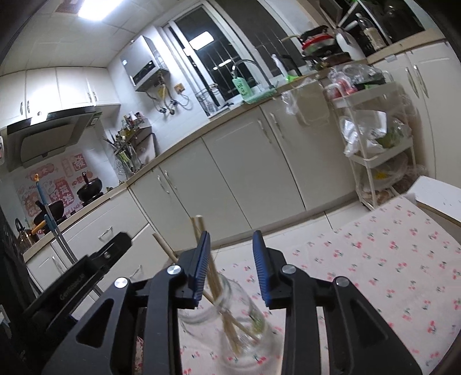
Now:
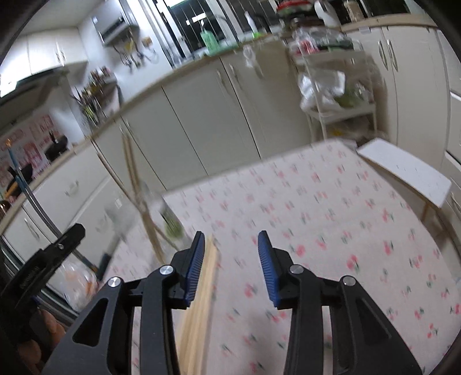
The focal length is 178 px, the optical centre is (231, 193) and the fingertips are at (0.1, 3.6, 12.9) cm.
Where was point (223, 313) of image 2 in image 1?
out of view
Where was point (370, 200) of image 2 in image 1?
[443, 261]
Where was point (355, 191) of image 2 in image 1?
[430, 254]
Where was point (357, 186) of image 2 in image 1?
[430, 248]
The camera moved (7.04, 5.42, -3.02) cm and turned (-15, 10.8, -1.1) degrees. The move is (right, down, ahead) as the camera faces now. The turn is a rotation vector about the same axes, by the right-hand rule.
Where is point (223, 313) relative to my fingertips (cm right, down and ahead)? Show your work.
In image 1: out of view, so can't triangulate
Depth by eye ≈ 15.9 cm
Right of the camera ≈ -0.9 cm
Down from the camera ≈ 12.9 cm
From the fingertips = (right, down, depth) - fingertips = (-0.9, 12.9, 15.9) - (0.1, 3.6, 12.9) = (-1.0, 9.3, 3.0) cm
Would closing now pinch that exact spot? no
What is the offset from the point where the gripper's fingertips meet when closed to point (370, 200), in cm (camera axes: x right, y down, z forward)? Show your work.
In image 1: (443, 261)
Lens distortion: too large to triangulate
Depth by eye ≈ 18.2 cm
Right of the camera ≈ 18.4 cm
Down from the camera ≈ 0.9 cm
From the fingertips = (right, down, depth) - fingertips = (18.4, 0.9, 18.2) - (0.1, 3.6, 12.9) = (18.3, -2.7, 5.3) cm
Would closing now pinch that exact spot? no
